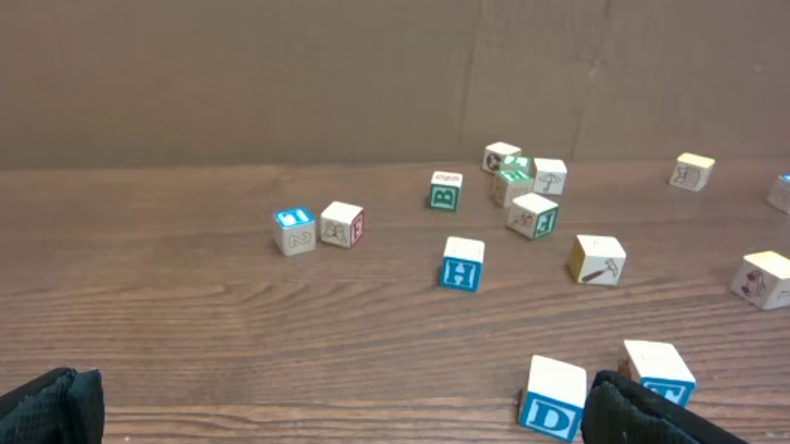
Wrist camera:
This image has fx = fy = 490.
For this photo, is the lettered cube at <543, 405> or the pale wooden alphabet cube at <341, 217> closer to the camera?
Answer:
lettered cube
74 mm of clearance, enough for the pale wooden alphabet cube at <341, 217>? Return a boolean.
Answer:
True
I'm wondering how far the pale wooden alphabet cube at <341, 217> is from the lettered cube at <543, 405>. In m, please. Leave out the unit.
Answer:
0.230
